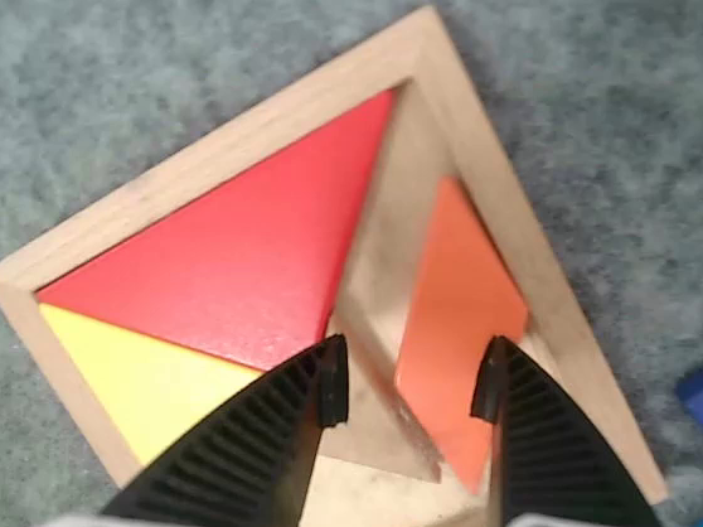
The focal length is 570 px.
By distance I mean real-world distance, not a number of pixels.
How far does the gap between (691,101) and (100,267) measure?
0.140 m

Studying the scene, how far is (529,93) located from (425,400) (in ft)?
0.242

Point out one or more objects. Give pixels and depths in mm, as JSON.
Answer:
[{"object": "tray", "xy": [209, 163], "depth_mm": 136}]

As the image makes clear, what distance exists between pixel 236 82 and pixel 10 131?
0.063 m

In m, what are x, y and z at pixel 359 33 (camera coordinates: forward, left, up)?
(0.128, -0.002, 0.051)

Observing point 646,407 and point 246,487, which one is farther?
point 646,407

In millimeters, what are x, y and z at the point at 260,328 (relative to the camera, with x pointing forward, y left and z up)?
(144, 23, -16)

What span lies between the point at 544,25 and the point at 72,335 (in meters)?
0.138

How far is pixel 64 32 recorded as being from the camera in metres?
0.141

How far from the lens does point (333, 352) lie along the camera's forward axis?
0.120 meters

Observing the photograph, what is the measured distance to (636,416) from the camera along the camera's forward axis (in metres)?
0.131

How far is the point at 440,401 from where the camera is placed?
0.453ft

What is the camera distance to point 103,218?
144 millimetres

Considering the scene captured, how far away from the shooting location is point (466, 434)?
0.139m

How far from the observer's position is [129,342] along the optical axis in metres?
0.152

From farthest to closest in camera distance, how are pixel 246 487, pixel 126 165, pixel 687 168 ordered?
1. pixel 126 165
2. pixel 687 168
3. pixel 246 487

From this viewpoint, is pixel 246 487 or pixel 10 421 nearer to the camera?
pixel 246 487

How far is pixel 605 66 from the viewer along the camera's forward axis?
0.115m
